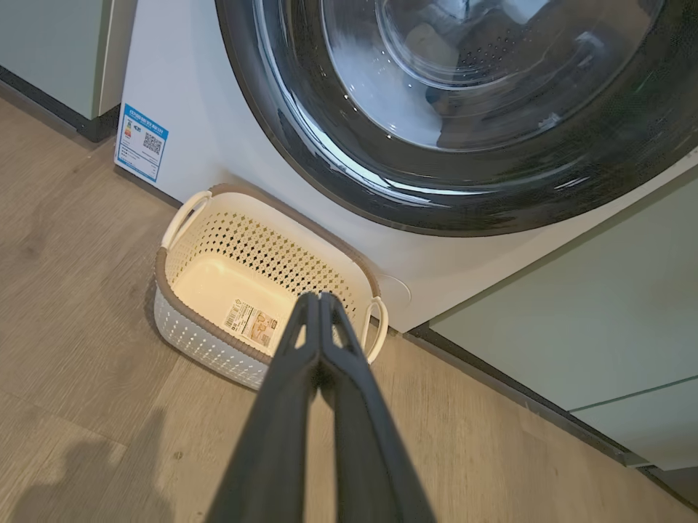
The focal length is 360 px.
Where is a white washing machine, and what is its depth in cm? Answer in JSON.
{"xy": [458, 126], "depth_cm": 39.2}
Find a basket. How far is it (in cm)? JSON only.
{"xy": [245, 255], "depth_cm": 58.8}
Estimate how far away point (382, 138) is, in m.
0.42
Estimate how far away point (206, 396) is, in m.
0.47
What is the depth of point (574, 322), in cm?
54.9
